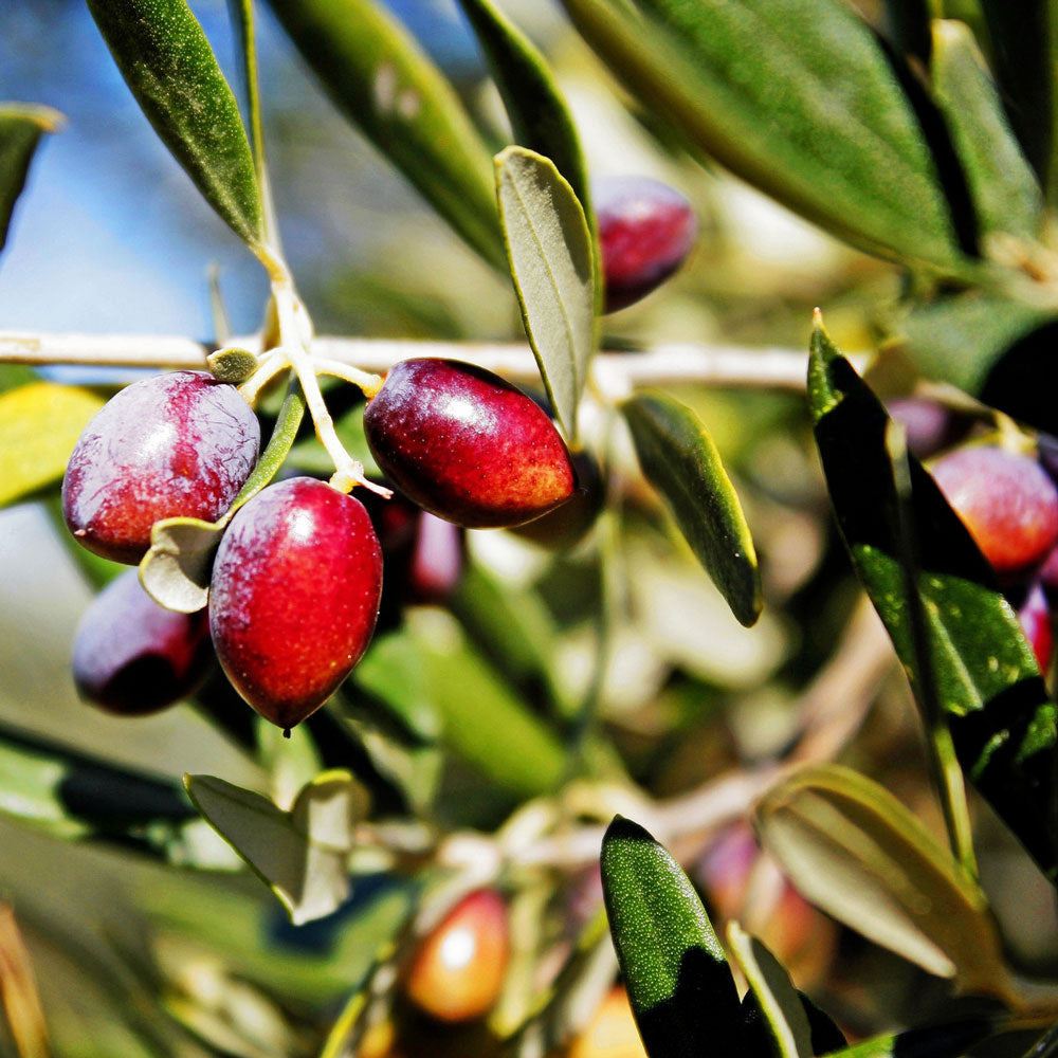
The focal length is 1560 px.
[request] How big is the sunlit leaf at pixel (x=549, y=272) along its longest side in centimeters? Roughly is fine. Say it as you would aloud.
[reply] Three centimetres
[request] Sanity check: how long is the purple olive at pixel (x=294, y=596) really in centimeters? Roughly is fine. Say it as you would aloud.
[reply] Two centimetres
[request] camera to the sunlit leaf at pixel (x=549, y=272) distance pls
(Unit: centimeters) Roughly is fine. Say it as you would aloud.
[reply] Fifteen centimetres
